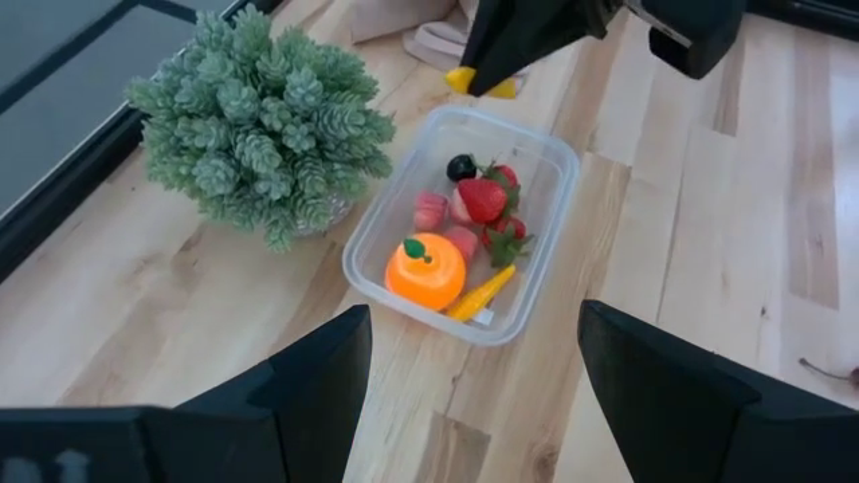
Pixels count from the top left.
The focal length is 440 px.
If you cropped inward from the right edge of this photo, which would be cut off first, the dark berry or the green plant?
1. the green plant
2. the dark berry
2
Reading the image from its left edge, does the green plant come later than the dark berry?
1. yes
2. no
2
